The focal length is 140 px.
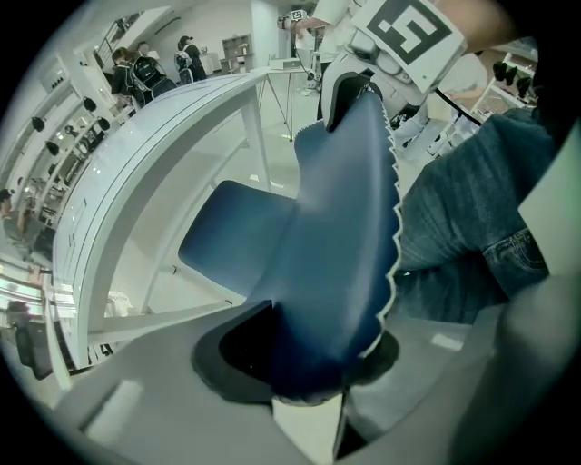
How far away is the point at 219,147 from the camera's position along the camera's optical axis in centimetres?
41.4

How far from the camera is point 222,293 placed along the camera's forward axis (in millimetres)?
772

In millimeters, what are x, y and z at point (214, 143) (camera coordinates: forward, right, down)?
(426, -294, -347)

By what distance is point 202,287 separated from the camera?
0.776 meters

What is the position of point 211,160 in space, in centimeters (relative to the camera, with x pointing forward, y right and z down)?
(39.1, -26.9, -24.8)

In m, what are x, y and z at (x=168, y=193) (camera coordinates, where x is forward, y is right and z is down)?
(0.345, -0.399, -0.129)

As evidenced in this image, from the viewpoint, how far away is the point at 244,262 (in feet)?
1.306

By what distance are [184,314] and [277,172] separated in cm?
113.3

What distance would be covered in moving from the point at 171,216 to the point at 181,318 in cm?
33.4

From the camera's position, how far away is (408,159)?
1322 millimetres

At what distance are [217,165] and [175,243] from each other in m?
0.872

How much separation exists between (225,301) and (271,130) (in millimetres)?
1685

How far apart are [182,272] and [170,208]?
71.9cm

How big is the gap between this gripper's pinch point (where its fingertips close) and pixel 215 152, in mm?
530

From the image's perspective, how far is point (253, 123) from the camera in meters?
0.370

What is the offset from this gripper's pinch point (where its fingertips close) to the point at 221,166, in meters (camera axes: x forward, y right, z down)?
(0.275, -0.234, -0.269)

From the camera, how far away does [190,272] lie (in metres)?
0.806

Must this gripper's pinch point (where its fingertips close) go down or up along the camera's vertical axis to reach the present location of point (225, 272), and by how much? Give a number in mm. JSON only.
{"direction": "down", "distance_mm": 69}

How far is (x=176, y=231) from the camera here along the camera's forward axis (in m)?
0.309

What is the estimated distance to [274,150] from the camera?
3.942 ft

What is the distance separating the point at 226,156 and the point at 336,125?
1.237ft
